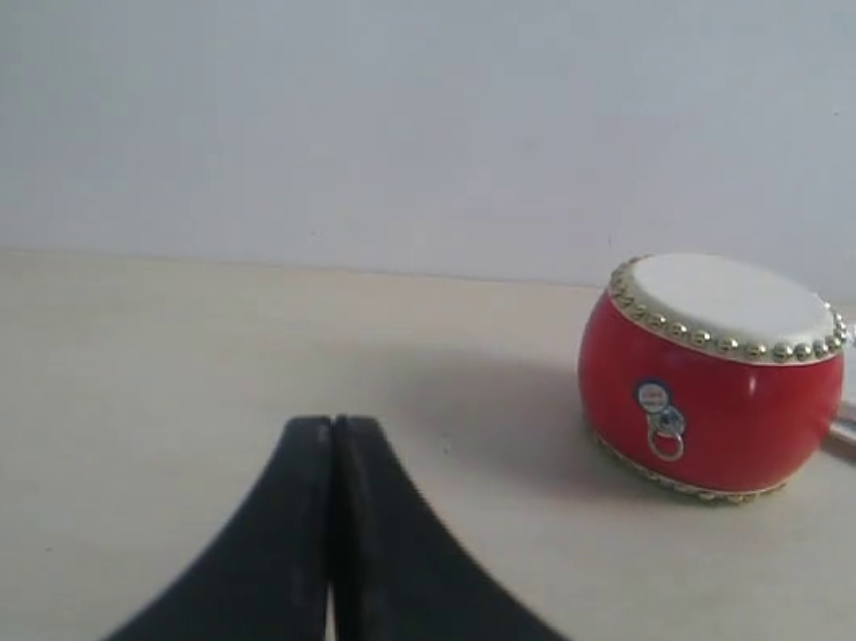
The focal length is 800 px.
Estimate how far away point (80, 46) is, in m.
0.635
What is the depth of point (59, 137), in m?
0.668
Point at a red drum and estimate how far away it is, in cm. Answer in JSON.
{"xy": [713, 361], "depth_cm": 42.0}
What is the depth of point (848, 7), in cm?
61.2
